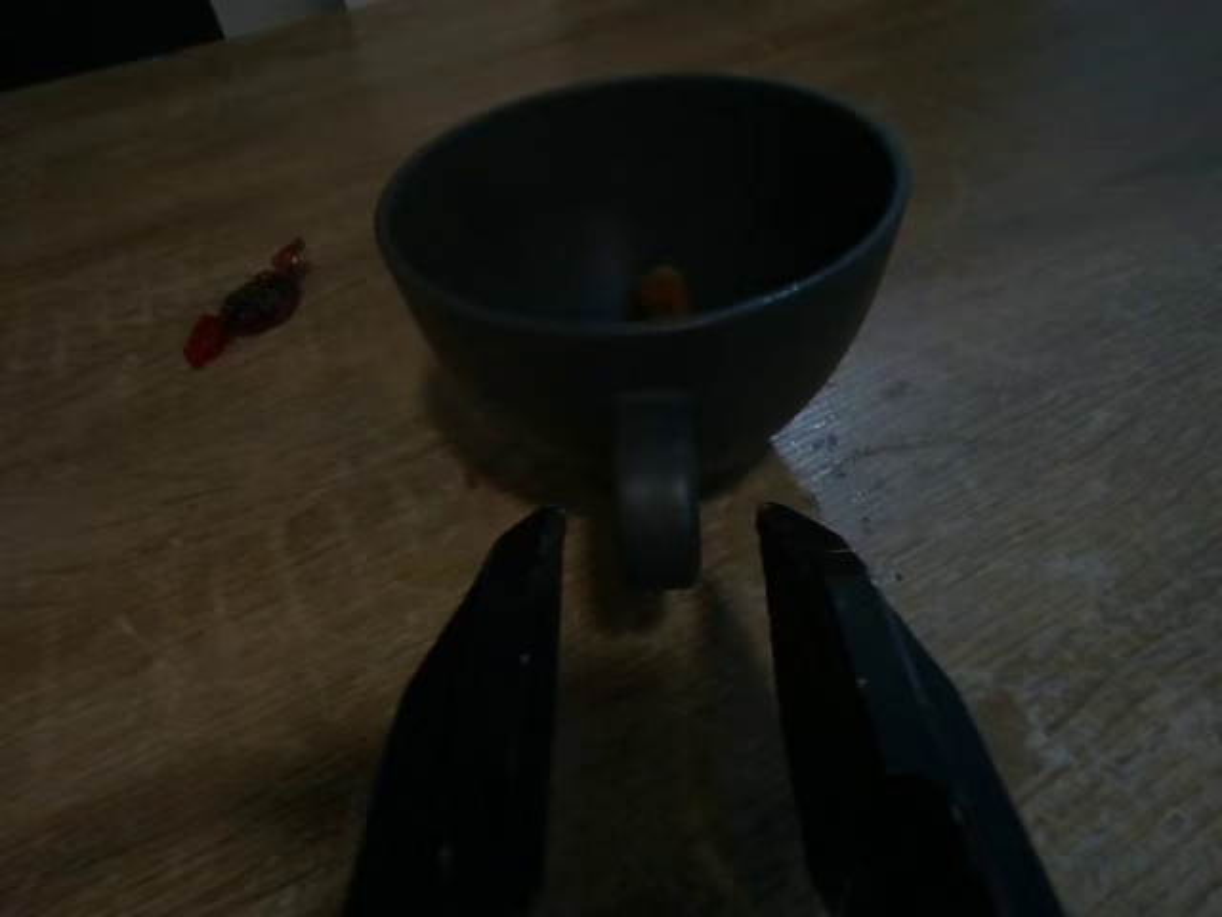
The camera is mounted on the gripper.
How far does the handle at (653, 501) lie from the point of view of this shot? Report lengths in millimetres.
106 millimetres
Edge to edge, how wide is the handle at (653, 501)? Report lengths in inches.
0.5 inches
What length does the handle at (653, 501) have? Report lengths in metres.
0.029 metres
